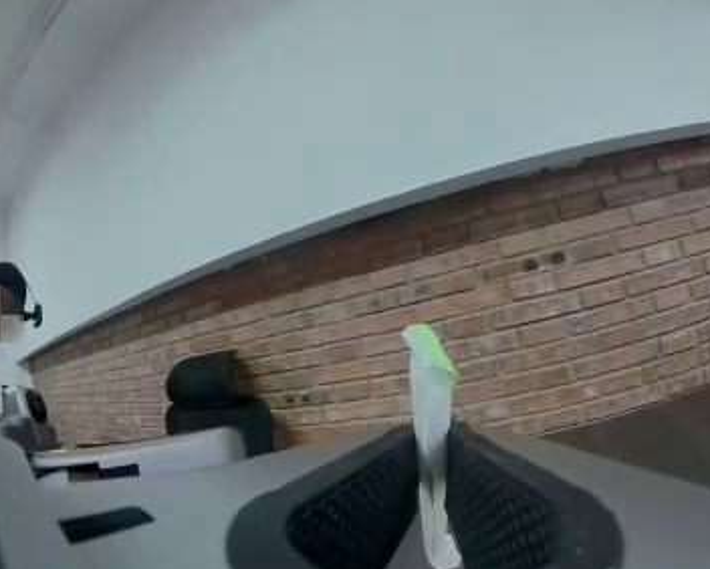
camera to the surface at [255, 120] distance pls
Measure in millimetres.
roughly 835 millimetres

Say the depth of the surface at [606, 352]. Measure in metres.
roughly 0.55 metres

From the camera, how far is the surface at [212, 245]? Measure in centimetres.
roughly 89 centimetres

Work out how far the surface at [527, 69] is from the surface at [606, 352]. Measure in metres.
roughly 0.69 metres

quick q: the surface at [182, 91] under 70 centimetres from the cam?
no

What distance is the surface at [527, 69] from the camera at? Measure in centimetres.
roughly 51 centimetres

